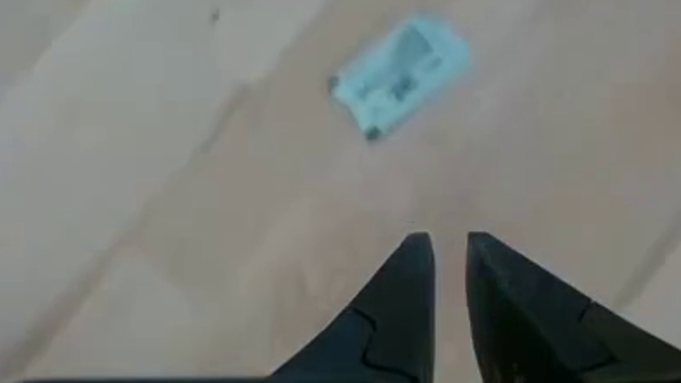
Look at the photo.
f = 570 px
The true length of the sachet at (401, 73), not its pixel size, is 6.0 centimetres.
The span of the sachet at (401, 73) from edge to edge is 3.3 centimetres.
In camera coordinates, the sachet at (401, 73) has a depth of 25.3 centimetres.
